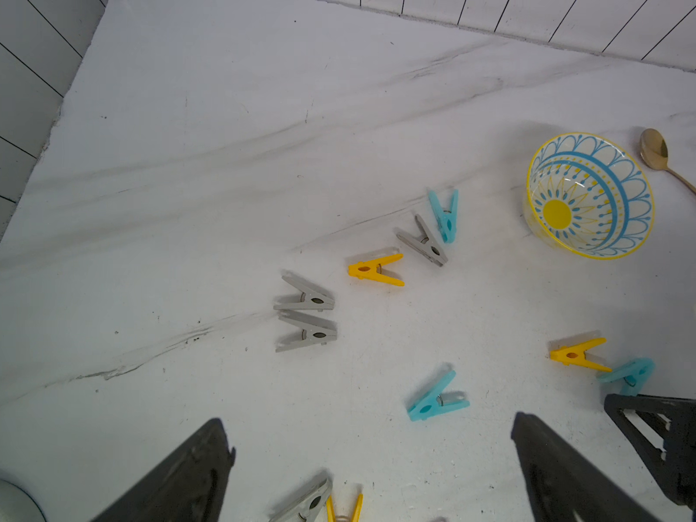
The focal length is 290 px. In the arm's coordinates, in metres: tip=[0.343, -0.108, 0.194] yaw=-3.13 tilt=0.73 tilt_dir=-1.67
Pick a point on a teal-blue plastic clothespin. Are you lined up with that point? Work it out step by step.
Teal-blue plastic clothespin: at (426, 406)
Spot straight below the gripper: (343, 374)
Error right in the picture ≈ 0.074 m
Error up in the picture ≈ -0.026 m
Picture right, in the arm's axes = (cos(yaw), sin(yaw)) = (cos(-3.13), sin(-3.13)) = (-1.000, -0.012)
Picture up, in the arm's axes = (-sin(yaw), cos(yaw)) = (0.012, -1.000)
Move = error right · picture right + error up · picture up = 0.074 · (-1.000, -0.012) + (-0.026) · (0.012, -1.000) = (-0.074, 0.025) m
Target = tip + move = (0.343, -0.108) + (-0.074, 0.025) = (0.269, -0.083) m
Distance to move = √((-0.074)² + 0.025²) = 0.078 m
Lined up (within 0.02 m)? 0.078 ≥ 0.02, so no
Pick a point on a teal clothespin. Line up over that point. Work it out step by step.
Teal clothespin: at (635, 372)
Spot straight below the gripper: (343, 374)
Error right in the picture ≈ 0.283 m
Error up in the picture ≈ -0.001 m
Picture right, in the arm's axes = (cos(yaw), sin(yaw)) = (cos(-3.13), sin(-3.13)) = (-1.000, -0.012)
Picture up, in the arm's axes = (-sin(yaw), cos(yaw)) = (0.012, -1.000)
Move = error right · picture right + error up · picture up = 0.283 · (-1.000, -0.012) + (-0.001) · (0.012, -1.000) = (-0.283, -0.002) m
Target = tip + move = (0.343, -0.108) + (-0.283, -0.002) = (0.060, -0.110) m
Distance to move = √((-0.283)² + (-0.002)²) = 0.283 m
Already lined up (within 0.02 m)? 0.283 ≥ 0.02, so no
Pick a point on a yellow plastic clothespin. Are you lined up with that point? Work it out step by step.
Yellow plastic clothespin: at (568, 354)
Spot straight below the gripper: (343, 374)
Error right in the picture ≈ 0.217 m
Error up in the picture ≈ 0.015 m
Picture right, in the arm's axes = (cos(yaw), sin(yaw)) = (cos(-3.13), sin(-3.13)) = (-1.000, -0.012)
Picture up, in the arm's axes = (-sin(yaw), cos(yaw)) = (0.012, -1.000)
Move = error right · picture right + error up · picture up = 0.217 · (-1.000, -0.012) + 0.015 · (0.012, -1.000) = (-0.217, -0.018) m
Target = tip + move = (0.343, -0.108) + (-0.217, -0.018) = (0.126, -0.126) m
Distance to move = √((-0.217)² + (-0.018)²) = 0.218 m
Lined up (within 0.02 m)? 0.218 ≥ 0.02, so no
